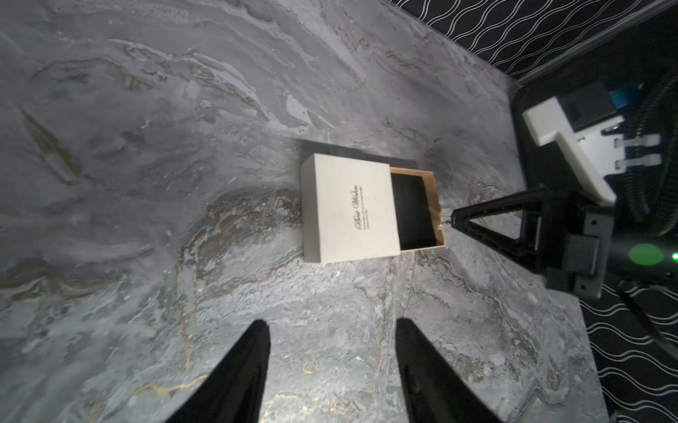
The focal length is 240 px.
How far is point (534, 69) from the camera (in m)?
0.626
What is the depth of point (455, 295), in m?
0.323
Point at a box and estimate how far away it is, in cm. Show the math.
Location: (370, 206)
Edges: (367, 161), (375, 257)
Apparent size = sqrt((375 - 367)**2 + (257 - 161)**2) = 96 px
Actual size ~ 9.0 cm
Distance from the camera = focal length * actual size / apparent size = 240 * 9.0 / 96 = 22.5 cm
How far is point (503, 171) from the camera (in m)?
0.467
